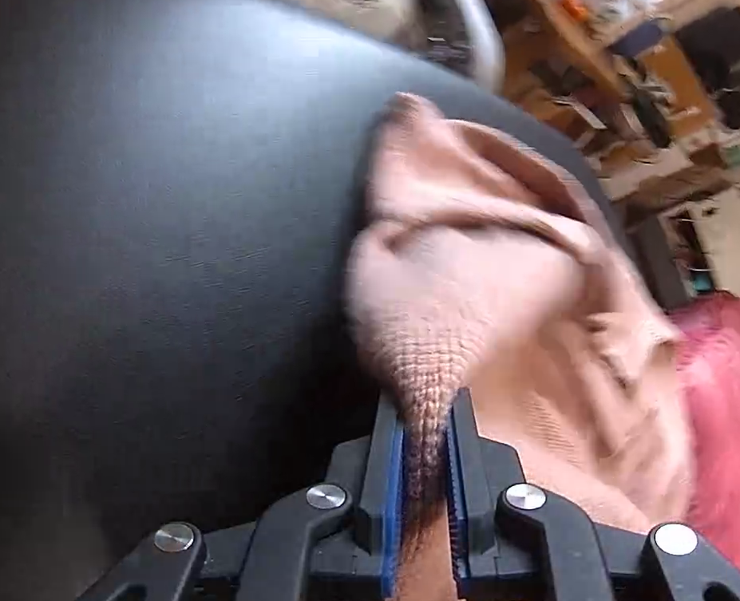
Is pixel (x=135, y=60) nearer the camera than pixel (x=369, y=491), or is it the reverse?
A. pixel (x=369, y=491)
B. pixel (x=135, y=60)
A.

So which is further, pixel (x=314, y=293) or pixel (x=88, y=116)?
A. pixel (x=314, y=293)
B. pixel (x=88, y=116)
A.

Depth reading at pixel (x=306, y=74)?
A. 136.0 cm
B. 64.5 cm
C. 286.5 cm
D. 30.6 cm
D.

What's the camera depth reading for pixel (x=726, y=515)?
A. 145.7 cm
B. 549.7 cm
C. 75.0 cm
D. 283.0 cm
C.

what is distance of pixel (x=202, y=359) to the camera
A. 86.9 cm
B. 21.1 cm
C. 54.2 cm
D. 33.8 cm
B.

